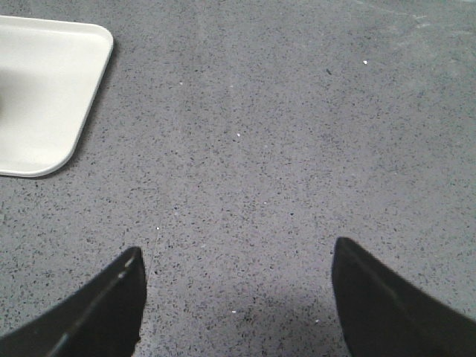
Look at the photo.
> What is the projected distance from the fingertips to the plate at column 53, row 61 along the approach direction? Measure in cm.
About 34.5 centimeters
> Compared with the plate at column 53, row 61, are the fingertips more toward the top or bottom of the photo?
Bottom
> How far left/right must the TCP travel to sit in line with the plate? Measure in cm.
Left: 21.6 centimeters
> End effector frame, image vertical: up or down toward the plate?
Up
